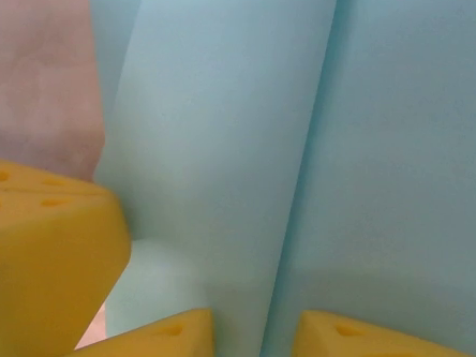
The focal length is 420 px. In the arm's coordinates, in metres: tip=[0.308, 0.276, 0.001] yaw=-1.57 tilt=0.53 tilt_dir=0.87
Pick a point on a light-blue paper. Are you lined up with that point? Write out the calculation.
Light-blue paper: pixel (411, 220)
Going straight down, the gripper lands at: (262, 327)
Error right in the picture ≈ 0.031 m
Error up in the picture ≈ 0.030 m
Picture right, in the arm's axes = (cos(yaw), sin(yaw)) = (cos(-1.57), sin(-1.57)) = (0.001, -1.000)
Picture up, in the arm's axes = (-sin(yaw), cos(yaw)) = (1.000, 0.001)
Move = error right * picture right + error up * picture up = 0.031 * (0.001, -1.000) + 0.030 * (1.000, 0.001) = (0.030, -0.031) m
Goal = tip + move = (0.308, 0.276) + (0.030, -0.031) = (0.338, 0.245) m
Length of the move = sqrt(0.030^2 + (-0.031)^2) = 0.043 m
Lined up (within 0.02 m)? 0.043 >= 0.02, so no
